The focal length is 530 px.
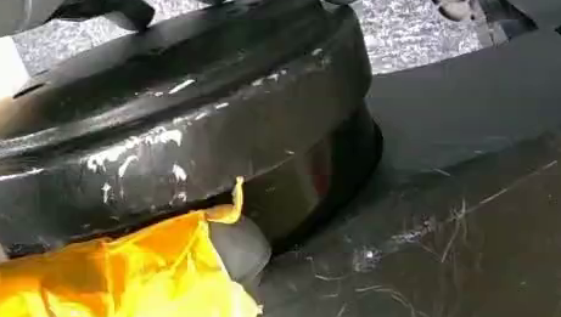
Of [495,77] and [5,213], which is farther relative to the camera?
[495,77]

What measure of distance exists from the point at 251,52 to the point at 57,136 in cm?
4.4

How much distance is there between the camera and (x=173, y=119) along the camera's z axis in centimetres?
9.9

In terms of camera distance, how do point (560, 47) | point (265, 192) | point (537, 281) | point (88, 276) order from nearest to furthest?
point (88, 276) < point (265, 192) < point (537, 281) < point (560, 47)

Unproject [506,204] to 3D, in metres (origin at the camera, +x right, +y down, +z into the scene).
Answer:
(0.054, 0.011, 0.135)

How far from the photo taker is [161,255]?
93 millimetres

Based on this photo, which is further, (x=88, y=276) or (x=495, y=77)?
(x=495, y=77)

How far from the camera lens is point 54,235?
0.339ft

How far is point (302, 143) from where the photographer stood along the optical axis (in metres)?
0.114

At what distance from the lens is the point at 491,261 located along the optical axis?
137 millimetres

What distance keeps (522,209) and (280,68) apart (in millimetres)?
73

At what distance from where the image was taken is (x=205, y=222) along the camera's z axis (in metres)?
0.099

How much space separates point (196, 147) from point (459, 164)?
0.067 m

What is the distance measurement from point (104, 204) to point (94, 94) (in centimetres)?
2.6

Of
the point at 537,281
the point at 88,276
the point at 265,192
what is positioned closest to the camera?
the point at 88,276

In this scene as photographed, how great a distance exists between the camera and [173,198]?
0.103 m

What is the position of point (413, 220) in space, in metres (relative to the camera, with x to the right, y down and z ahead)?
(0.029, 0.014, 0.125)

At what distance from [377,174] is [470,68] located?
80 millimetres

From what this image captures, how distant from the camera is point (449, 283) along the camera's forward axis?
0.132m

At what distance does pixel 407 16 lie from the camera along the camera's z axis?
0.611m

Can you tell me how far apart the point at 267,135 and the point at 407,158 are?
0.156ft

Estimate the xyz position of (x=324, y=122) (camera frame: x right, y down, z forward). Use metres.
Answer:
(0.009, -0.008, 0.117)
